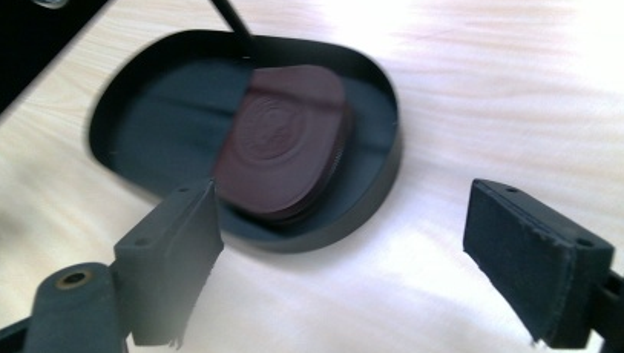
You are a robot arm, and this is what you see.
When the point at (259, 191) and the point at (187, 79) are compared by camera distance, the farther is the point at (187, 79).
The estimated depth of the point at (586, 82) from the camera is 0.198 m.
Seen from the camera, of the point at (426, 143) and the point at (167, 250) the further one is the point at (426, 143).
The camera sees the point at (456, 132) at a depth of 0.211 m.
The point at (146, 275) has a depth from the camera of 0.066 m.
Taking depth into account, the point at (187, 79) and the point at (426, 143) are 0.244 m apart.
As the crow flies, the point at (586, 82) to the point at (146, 275) is 0.249 m.
